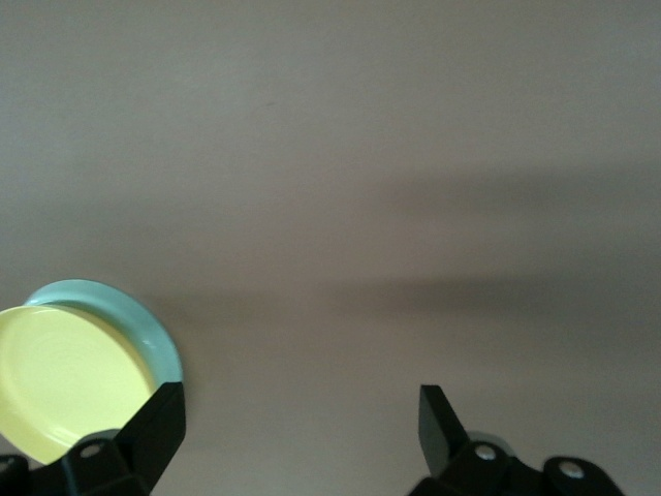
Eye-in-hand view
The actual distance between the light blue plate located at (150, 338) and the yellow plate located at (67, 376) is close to 98 millimeters.
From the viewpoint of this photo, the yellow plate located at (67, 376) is 377 millimeters away.
